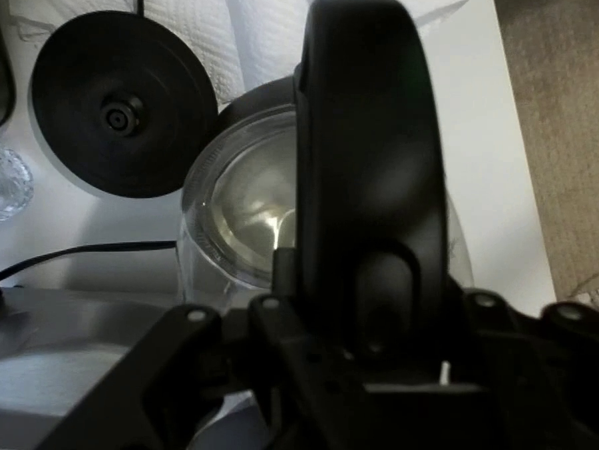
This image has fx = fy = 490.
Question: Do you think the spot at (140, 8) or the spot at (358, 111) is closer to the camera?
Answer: The spot at (358, 111)

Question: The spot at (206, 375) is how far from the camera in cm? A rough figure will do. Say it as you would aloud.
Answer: Eleven centimetres

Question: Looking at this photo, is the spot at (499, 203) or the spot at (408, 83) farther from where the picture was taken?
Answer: The spot at (499, 203)

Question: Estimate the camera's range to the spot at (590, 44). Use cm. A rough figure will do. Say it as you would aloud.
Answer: One hundred twelve centimetres

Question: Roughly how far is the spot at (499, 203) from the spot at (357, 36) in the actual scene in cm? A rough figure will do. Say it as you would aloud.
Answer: Thirty-two centimetres

